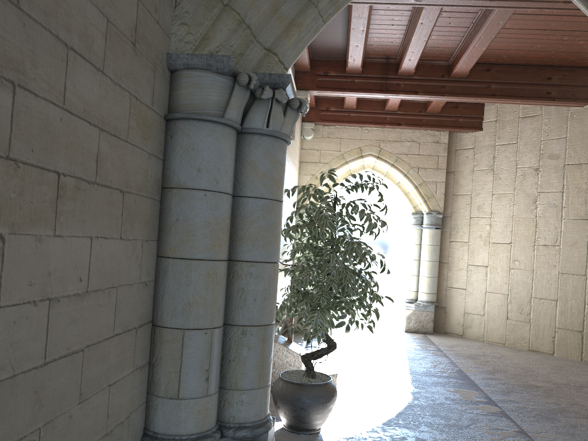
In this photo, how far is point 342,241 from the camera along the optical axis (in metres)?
2.96

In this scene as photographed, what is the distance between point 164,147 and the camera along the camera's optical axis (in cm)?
173

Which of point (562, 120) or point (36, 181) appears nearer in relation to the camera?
point (36, 181)

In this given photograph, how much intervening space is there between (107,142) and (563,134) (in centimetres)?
643

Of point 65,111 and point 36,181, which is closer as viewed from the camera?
point 36,181

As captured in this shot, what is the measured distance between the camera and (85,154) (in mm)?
1199

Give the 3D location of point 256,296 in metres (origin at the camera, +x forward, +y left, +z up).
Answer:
(1.84, 0.13, -0.19)

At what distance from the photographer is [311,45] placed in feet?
18.1

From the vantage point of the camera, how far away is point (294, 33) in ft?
6.07

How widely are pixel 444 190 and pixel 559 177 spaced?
1518 millimetres

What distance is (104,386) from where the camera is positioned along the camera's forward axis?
1393mm

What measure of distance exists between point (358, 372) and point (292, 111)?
332 cm

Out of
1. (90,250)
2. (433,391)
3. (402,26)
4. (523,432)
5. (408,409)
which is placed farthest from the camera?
(402,26)

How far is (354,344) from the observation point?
613 centimetres

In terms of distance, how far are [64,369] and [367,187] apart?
7.23 ft

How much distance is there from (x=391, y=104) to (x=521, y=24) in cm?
234

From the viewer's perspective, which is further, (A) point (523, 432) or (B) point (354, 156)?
(B) point (354, 156)

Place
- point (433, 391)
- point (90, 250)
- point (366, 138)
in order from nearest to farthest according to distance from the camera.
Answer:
point (90, 250), point (433, 391), point (366, 138)

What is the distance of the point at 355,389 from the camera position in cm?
412

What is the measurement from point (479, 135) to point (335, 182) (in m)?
5.07

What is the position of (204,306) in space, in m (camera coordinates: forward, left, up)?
(1.70, 0.30, -0.21)

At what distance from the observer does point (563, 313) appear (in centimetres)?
623

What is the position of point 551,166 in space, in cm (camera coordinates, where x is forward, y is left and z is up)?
(643, -326, 99)
